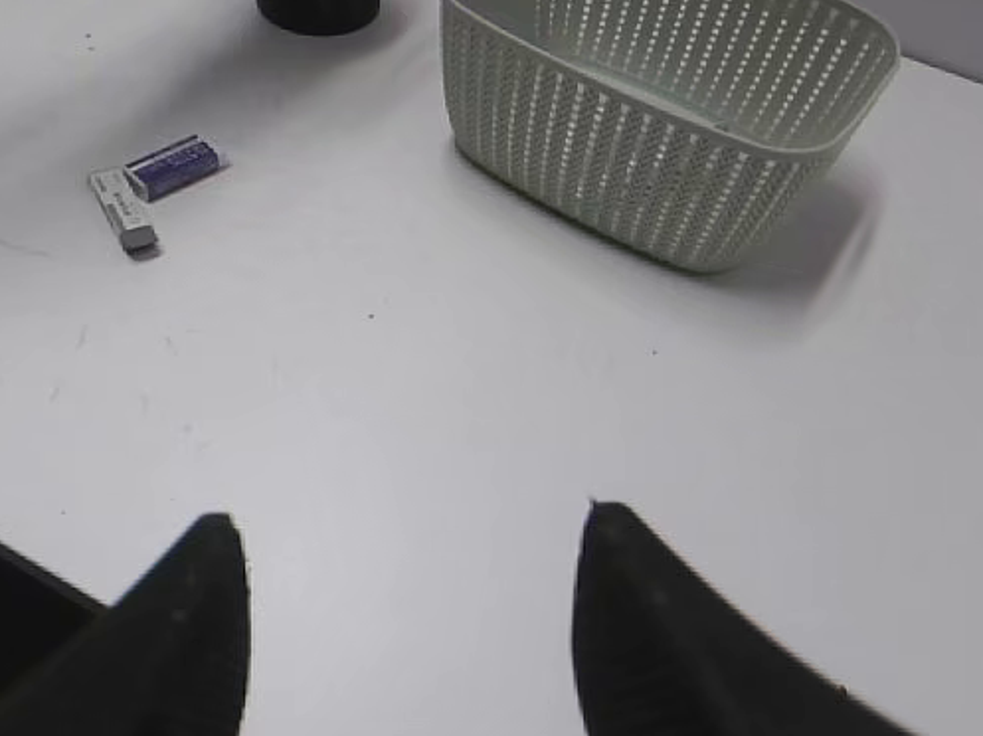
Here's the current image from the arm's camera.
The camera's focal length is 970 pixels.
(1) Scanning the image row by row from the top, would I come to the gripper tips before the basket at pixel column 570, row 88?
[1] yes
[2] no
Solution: [2]
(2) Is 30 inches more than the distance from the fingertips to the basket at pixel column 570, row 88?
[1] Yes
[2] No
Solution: [1]
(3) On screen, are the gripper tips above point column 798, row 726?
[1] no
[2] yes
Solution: [2]
